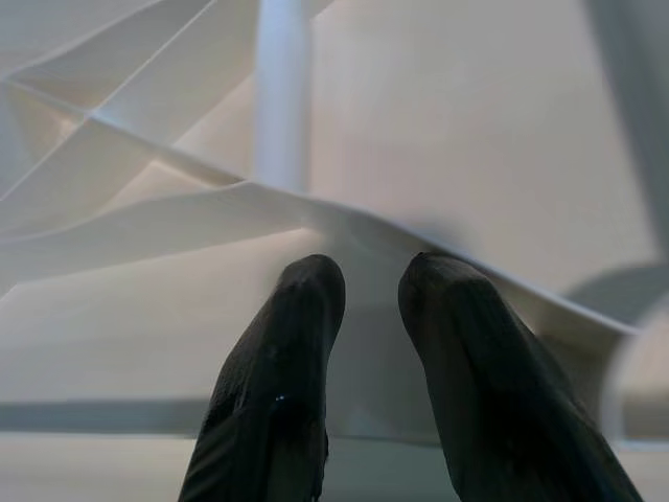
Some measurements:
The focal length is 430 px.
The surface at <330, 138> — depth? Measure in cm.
Approximately 14.4 cm

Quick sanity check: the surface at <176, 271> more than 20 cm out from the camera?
No

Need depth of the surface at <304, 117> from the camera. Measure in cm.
Approximately 15.4 cm

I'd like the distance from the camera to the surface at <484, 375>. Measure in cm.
Approximately 6.1 cm

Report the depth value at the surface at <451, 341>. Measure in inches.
Approximately 2.7 in

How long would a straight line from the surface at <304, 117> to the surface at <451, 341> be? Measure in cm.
Approximately 11.0 cm

